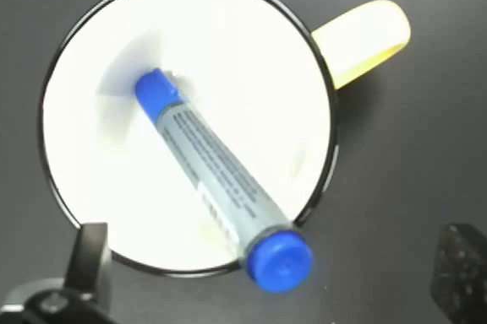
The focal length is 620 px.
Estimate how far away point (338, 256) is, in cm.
26.4
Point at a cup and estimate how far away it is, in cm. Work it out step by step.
Location: (196, 24)
Edges: (71, 30), (331, 173)
Size in the image = sqrt((331 - 71)**2 + (173 - 30)**2) = 297 px
True size ~ 9.3 cm
Depth = focal length * true size / size in the image = 620 * 9.3 / 297 = 19.4 cm
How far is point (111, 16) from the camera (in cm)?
19.7
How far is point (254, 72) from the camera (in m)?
0.189
